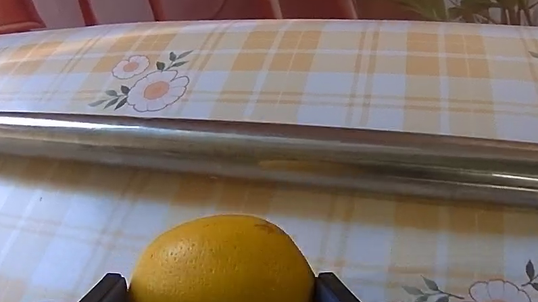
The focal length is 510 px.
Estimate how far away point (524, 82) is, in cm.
24.4
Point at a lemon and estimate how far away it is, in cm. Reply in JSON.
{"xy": [218, 299], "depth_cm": 11.9}
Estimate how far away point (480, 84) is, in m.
0.251
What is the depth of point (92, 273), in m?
0.228
